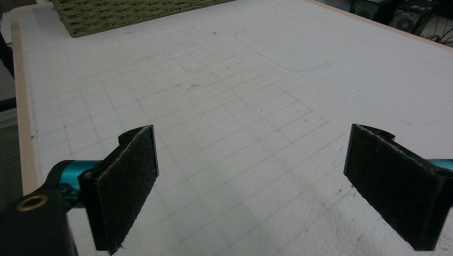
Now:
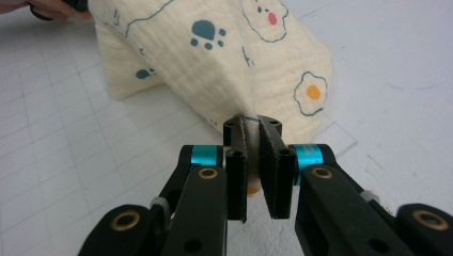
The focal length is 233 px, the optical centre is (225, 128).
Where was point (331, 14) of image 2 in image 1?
[343, 65]
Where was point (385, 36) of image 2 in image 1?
[388, 83]
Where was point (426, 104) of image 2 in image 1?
[431, 135]
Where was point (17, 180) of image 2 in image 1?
hidden
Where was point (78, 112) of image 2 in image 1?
hidden
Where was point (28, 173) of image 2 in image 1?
hidden
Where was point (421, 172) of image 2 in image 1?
hidden
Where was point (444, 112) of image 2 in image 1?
[446, 142]
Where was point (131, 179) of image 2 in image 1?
[201, 189]
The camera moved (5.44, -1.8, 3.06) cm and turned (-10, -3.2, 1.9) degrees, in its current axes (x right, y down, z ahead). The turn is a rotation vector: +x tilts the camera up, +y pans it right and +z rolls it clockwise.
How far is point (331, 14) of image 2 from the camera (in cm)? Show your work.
Match in image 1: (343, 65)
Lens distortion: small
Without the rotation = (343, 65) rotated by (10, 3.2, -1.9) degrees = (366, 11)
Parallax in x = 366 - 331 = 35 px
Pixels from centre = 366 - 225 = 141 px
Depth = (focal length * move right - pixels from centre * move ahead) / parallax = (233 * 5.44 - 141 * 3.06) / 35 = (1267.52 - 431.46) / 35 = 836.06 / 35 = 23.9 cm
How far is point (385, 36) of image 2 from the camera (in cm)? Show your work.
Match in image 1: (388, 83)
Lens distortion: small
Without the rotation = (388, 83) rotated by (10, 3.2, -1.9) degrees = (416, 30)
Parallax in x = 416 - 385 = 31 px
Pixels from centre = 416 - 225 = 191 px
Depth = (focal length * move right - pixels from centre * move ahead) / parallax = (233 * 5.44 - 191 * 3.06) / 31 = (1267.52 - 584.46) / 31 = 683.06 / 31 = 22.0 cm
